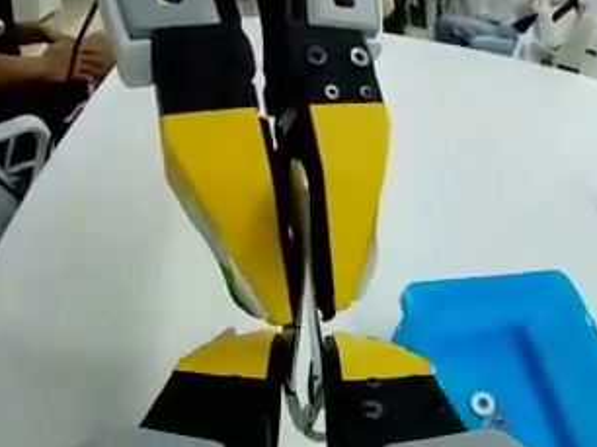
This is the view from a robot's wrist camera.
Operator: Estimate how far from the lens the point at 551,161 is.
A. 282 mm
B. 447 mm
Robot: B
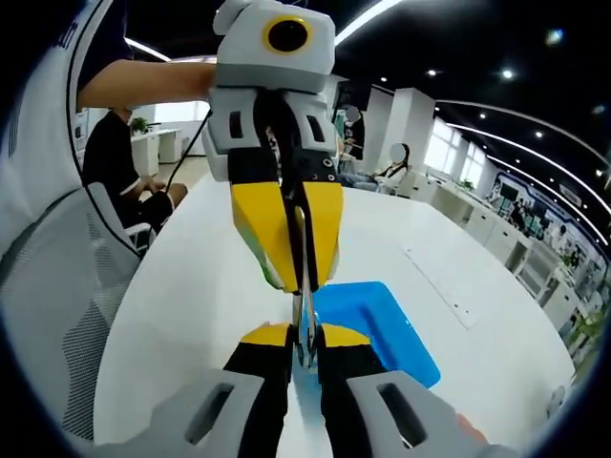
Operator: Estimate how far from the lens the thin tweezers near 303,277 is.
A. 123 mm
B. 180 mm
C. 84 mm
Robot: C
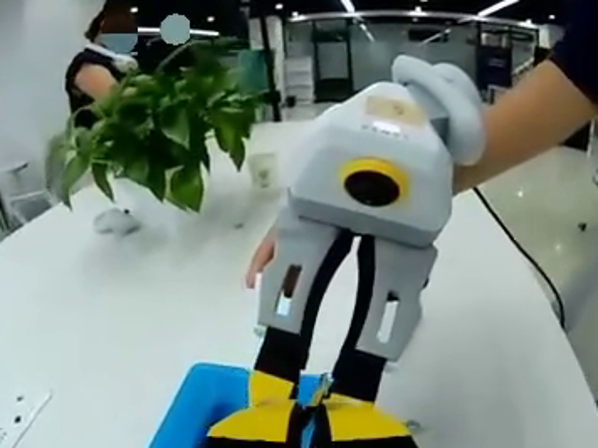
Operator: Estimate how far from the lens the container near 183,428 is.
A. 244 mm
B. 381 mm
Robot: A
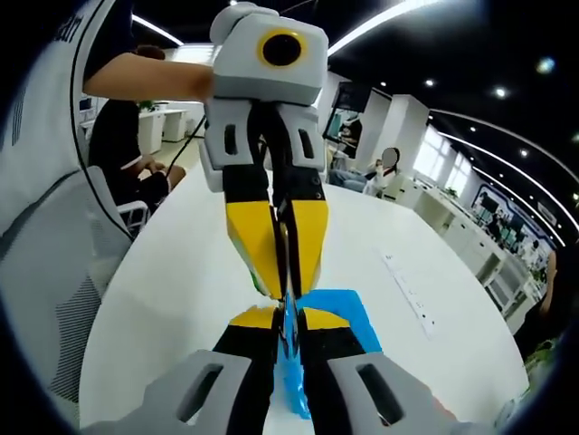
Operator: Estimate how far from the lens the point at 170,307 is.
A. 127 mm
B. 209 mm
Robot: B
